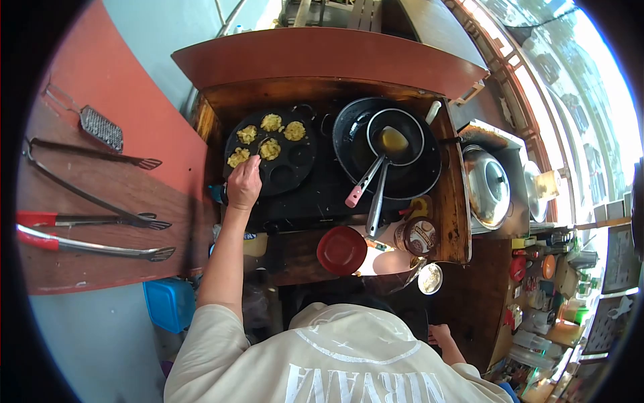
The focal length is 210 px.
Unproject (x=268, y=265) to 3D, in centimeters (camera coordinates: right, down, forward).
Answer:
(-22.2, 19.7, 66.7)

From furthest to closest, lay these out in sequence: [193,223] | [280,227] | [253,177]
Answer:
[280,227] > [193,223] > [253,177]

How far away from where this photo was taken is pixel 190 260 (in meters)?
0.458

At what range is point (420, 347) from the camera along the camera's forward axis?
10.66 inches

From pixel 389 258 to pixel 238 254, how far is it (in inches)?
20.43

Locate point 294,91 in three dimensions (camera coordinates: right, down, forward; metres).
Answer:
(-0.116, -0.358, 0.553)

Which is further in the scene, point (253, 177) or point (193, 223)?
point (193, 223)

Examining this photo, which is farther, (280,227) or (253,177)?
(280,227)

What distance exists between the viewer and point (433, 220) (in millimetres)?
678

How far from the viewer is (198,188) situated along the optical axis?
1.689 feet

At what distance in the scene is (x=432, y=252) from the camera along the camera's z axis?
678 mm

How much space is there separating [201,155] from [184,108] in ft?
0.696

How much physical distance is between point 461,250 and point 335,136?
1.629ft

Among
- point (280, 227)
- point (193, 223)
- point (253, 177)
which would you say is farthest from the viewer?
point (280, 227)

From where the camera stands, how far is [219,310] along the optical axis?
29.9 cm

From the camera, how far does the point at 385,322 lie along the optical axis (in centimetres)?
37.6

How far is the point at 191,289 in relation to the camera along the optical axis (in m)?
0.433

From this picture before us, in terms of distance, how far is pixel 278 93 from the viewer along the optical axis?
558mm

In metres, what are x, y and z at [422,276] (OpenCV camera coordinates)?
(0.324, 0.247, 0.666)

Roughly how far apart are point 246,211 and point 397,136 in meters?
0.497

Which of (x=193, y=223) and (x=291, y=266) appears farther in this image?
(x=291, y=266)

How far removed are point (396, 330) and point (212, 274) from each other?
0.390 meters

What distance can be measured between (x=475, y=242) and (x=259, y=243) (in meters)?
0.960
